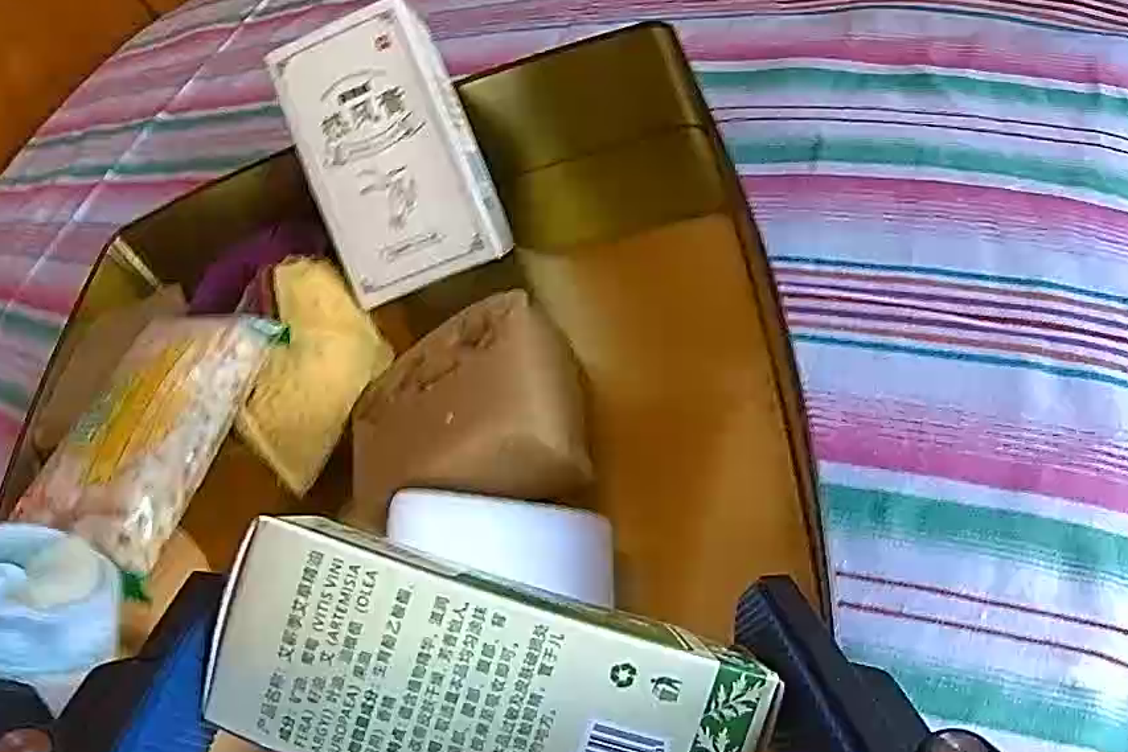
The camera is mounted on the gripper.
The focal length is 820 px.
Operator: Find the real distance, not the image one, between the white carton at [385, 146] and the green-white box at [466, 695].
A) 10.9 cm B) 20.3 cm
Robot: B) 20.3 cm
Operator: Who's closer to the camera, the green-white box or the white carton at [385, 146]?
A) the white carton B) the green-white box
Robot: B) the green-white box
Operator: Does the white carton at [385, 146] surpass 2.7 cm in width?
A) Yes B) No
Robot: A) Yes
